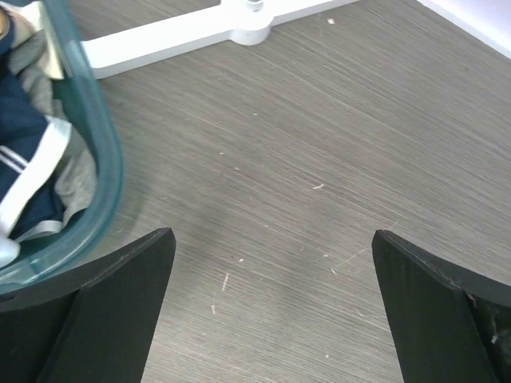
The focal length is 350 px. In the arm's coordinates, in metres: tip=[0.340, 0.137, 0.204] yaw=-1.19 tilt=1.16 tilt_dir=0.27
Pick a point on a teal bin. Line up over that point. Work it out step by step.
Teal bin: at (52, 253)
Spot straight below the gripper: (222, 267)
Offset right in the picture: about -0.118 m
Offset up in the picture: about 0.002 m
Picture right, in the arm's axes = (cos(yaw), sin(yaw)) = (cos(-1.19), sin(-1.19)) = (0.372, -0.928)
Picture up, in the arm's axes = (-sin(yaw), cos(yaw)) = (0.928, 0.372)
Move = offset right * picture right + offset up * picture up = -0.118 * (0.372, -0.928) + 0.002 * (0.928, 0.372) = (-0.042, 0.110) m
Target = tip + move = (0.340, 0.137) + (-0.042, 0.110) = (0.298, 0.247) m
Length of the move = sqrt((-0.042)^2 + 0.110^2) = 0.118 m
Lined up before the move (within 0.02 m)? 0.118 >= 0.02, so no
